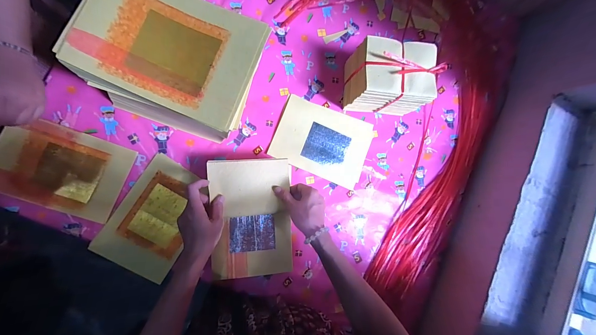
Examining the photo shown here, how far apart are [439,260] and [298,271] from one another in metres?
0.365

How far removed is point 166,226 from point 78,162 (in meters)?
0.209

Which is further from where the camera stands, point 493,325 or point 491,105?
point 491,105

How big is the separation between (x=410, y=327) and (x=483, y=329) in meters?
0.144

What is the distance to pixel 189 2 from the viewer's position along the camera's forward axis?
35.2 centimetres

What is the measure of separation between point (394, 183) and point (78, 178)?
0.701 m

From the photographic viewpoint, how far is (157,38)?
34.9 centimetres

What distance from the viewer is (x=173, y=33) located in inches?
13.90

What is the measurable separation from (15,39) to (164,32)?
22.2 centimetres

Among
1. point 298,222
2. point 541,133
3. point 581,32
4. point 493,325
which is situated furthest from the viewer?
point 581,32

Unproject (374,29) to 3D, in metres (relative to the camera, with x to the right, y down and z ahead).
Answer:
(0.199, -0.359, 0.653)

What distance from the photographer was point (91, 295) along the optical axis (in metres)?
1.180

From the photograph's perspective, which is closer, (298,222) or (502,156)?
(298,222)

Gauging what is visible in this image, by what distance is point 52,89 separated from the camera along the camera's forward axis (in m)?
0.500

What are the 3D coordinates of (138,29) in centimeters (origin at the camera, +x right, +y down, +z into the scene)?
(-21.9, -18.9, 34.3)

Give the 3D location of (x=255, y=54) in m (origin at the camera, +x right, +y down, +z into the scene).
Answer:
(-0.059, -0.158, 0.349)

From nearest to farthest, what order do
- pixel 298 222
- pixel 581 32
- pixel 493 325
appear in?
pixel 298 222
pixel 493 325
pixel 581 32

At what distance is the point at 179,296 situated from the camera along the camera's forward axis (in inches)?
14.87

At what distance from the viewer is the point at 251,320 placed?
444mm

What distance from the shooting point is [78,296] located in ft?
3.757

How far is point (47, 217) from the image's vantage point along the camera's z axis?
19.05 inches

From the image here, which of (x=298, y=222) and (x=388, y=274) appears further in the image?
(x=388, y=274)

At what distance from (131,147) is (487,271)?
805 mm
